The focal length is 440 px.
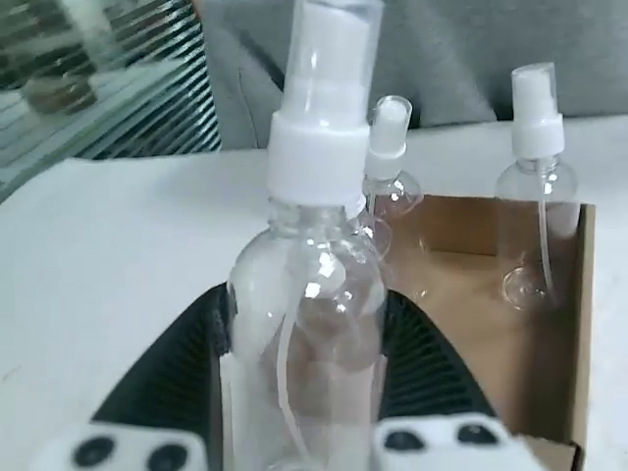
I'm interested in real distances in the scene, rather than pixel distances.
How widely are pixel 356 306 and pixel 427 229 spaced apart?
22.7cm

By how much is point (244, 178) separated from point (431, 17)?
265mm

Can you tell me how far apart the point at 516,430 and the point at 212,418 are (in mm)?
198

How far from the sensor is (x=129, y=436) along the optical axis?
7.8 centimetres

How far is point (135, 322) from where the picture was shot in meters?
0.385

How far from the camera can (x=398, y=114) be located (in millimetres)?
221

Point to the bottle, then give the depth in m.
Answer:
[304,335], 0.118 m

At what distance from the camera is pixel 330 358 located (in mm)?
123

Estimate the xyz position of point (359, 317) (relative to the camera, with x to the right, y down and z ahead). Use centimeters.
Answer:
(0.9, 2.1, 11.6)

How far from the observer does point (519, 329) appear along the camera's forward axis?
27.4 centimetres

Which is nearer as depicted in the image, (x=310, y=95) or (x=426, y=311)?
(x=310, y=95)

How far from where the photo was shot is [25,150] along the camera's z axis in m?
0.752

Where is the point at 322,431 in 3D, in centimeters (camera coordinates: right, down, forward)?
(-0.1, 6.1, 14.0)

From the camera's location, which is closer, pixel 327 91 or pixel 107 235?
pixel 327 91

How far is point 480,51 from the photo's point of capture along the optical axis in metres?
0.379

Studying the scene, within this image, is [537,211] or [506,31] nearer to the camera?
[537,211]

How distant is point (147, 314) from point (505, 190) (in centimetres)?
30.8

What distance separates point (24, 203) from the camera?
65.6 cm
